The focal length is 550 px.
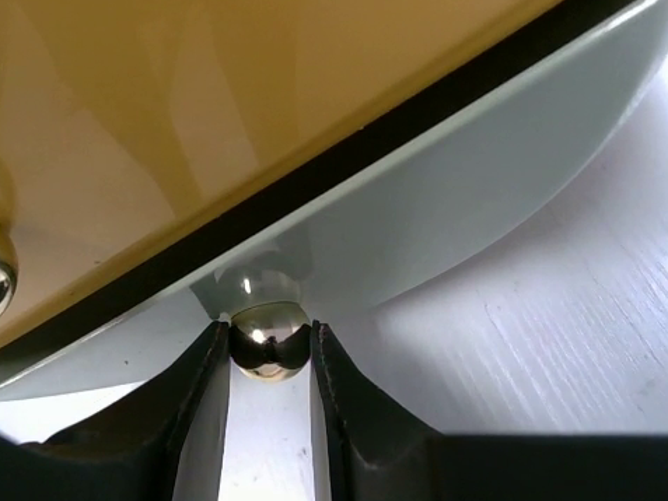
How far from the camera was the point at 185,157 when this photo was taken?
3.30 inches

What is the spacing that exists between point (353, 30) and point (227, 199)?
0.128ft

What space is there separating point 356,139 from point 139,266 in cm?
5.3

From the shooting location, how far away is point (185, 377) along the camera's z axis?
100 millimetres

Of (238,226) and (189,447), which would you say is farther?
(238,226)

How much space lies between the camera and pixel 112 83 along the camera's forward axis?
0.220 ft

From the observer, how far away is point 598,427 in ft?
0.48

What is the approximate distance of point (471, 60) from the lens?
0.09 m

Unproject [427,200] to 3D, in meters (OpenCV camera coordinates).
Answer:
(0.018, -0.010, 0.111)

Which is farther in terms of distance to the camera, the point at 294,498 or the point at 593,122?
the point at 294,498

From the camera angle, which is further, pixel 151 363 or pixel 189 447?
pixel 151 363

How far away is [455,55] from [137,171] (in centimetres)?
5.1

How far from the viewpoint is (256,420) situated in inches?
8.43

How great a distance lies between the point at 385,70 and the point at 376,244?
49 mm

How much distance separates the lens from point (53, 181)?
0.261 feet

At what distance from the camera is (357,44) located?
0.243 feet

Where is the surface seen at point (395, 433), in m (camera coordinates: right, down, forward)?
(0.009, 0.026, 0.077)
